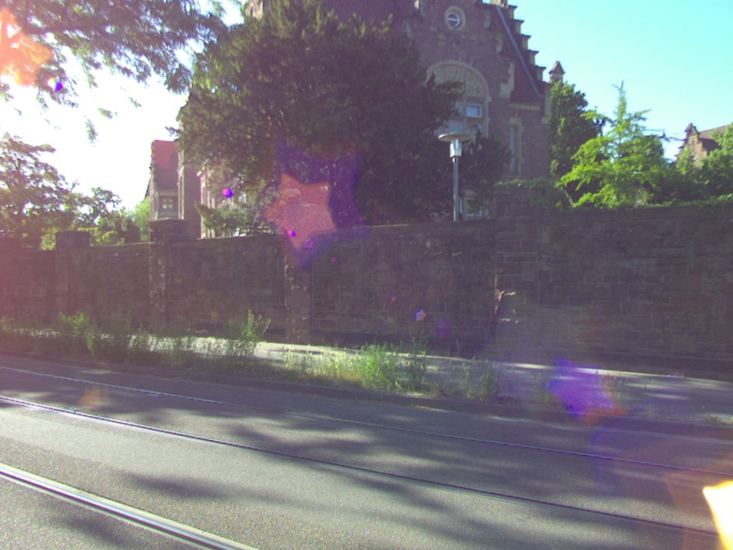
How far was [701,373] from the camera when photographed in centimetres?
886

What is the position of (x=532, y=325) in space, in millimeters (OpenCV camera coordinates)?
(2592, 753, 10321)

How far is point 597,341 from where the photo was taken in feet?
32.2

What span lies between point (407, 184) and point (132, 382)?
10386mm

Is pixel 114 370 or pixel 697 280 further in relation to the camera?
pixel 114 370

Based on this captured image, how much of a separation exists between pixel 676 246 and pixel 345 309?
6.02m

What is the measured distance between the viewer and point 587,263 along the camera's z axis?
9848 millimetres

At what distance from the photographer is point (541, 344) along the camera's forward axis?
10.3 metres

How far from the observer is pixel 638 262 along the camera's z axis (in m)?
9.44

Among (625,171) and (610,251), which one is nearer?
(610,251)

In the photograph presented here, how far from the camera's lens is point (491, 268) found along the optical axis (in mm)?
10821

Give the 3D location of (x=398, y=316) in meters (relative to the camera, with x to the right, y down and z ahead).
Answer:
(0.57, 0.73, 11.97)

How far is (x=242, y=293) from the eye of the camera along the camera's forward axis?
14.5 m

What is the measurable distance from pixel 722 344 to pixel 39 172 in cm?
4443

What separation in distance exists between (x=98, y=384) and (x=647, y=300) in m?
8.24

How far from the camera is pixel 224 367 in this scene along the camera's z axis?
989cm

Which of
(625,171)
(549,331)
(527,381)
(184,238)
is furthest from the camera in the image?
(625,171)

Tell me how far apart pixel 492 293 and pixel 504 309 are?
377 millimetres

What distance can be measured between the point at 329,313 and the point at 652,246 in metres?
6.12

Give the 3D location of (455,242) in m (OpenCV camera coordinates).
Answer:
(1.51, -0.54, 11.18)

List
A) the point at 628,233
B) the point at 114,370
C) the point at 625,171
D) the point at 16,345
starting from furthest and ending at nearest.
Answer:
1. the point at 625,171
2. the point at 16,345
3. the point at 114,370
4. the point at 628,233

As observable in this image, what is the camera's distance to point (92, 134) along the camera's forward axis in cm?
1964

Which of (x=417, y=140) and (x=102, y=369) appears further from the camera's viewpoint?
(x=417, y=140)
